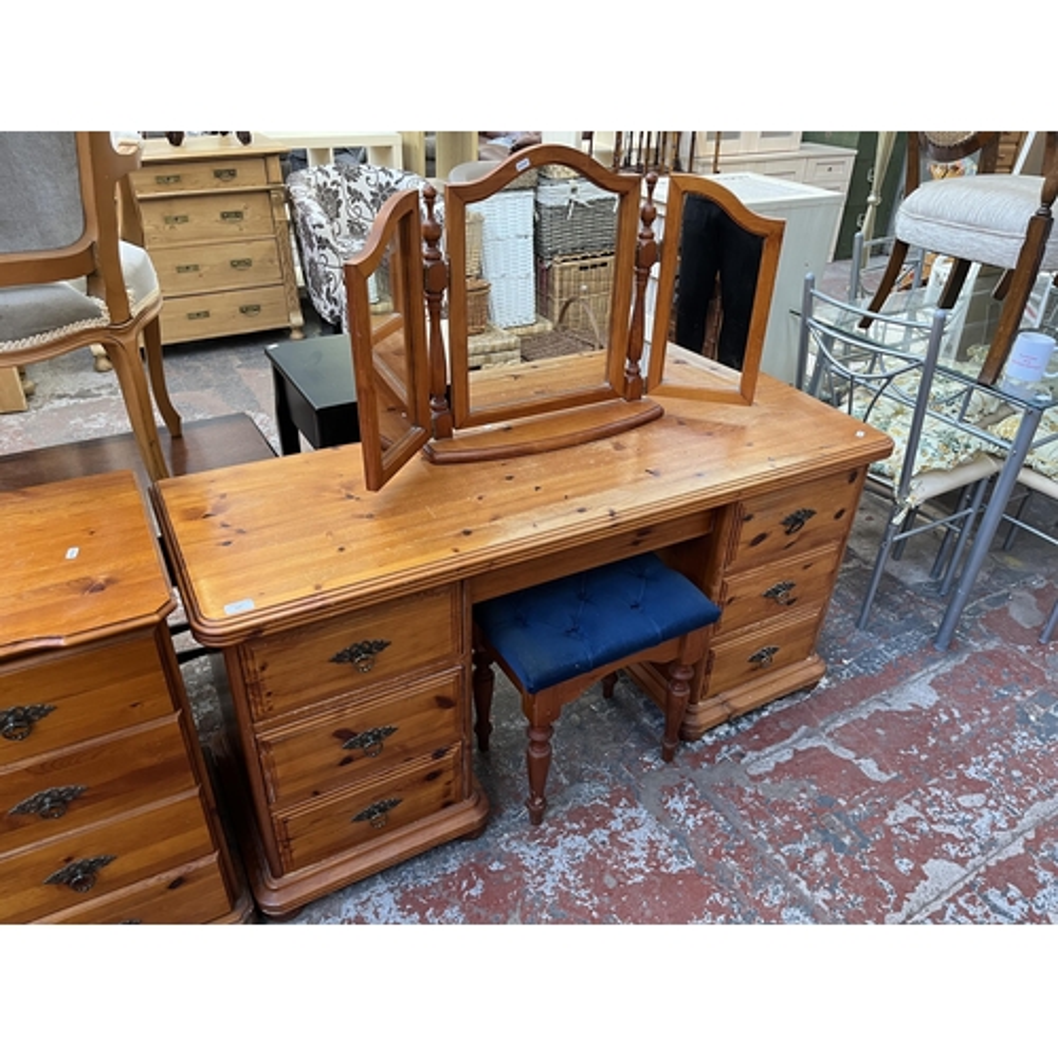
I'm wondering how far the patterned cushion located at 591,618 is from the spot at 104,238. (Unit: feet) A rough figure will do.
4 feet.
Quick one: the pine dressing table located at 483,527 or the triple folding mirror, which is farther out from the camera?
The triple folding mirror.
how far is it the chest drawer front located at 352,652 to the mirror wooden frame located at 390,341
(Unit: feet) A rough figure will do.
2 feet.
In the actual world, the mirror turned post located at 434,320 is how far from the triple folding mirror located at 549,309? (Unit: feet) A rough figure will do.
1 foot.
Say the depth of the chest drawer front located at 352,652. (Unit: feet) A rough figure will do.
6 feet.
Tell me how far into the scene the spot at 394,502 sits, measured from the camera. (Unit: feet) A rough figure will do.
7 feet.
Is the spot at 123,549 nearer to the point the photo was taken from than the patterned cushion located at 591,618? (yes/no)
Yes.
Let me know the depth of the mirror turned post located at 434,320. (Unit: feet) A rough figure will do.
7 feet.
